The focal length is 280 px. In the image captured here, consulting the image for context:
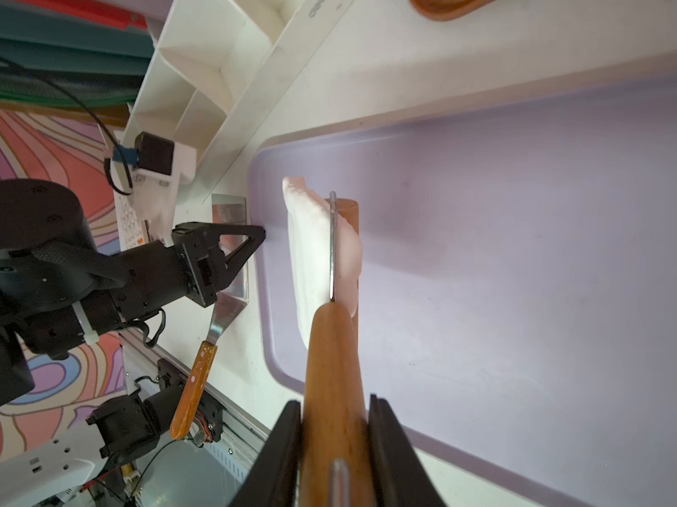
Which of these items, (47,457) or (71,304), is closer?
(71,304)

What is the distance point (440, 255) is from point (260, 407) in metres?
0.33

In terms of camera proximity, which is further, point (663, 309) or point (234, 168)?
point (234, 168)

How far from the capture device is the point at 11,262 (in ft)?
0.54

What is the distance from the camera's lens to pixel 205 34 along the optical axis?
26.9cm

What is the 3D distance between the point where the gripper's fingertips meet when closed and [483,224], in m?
0.17

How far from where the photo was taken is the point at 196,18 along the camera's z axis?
0.828ft

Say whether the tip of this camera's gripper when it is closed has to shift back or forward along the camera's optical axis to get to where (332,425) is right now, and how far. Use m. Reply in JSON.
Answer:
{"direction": "back", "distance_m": 0.017}

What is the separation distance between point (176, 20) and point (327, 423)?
316mm

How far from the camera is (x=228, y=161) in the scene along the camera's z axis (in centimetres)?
35.4

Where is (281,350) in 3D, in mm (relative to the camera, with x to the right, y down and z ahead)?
(-73, 115, 364)

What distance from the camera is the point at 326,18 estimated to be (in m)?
0.24

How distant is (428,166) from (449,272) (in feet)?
0.27

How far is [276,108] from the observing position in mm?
306

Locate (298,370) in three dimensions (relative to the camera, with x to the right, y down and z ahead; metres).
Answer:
(-0.049, 0.134, 0.349)

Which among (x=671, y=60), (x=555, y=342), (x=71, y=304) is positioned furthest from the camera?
(x=71, y=304)

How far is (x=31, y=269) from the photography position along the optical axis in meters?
0.17

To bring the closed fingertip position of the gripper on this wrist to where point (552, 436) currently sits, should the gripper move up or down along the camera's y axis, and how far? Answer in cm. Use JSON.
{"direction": "down", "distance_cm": 7.4}

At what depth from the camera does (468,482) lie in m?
0.25

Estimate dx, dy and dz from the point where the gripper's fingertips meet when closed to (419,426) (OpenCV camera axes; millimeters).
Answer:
(75, 101, 171)

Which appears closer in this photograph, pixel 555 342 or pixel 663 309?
pixel 663 309

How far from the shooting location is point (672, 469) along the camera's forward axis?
0.17m

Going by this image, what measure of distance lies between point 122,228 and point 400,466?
67.5 centimetres

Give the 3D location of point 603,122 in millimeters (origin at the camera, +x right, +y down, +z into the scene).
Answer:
(157, -72, 167)

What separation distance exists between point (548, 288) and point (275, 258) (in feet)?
0.87

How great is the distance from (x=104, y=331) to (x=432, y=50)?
33.0 cm

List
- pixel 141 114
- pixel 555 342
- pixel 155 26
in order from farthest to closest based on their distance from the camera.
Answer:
1. pixel 141 114
2. pixel 155 26
3. pixel 555 342
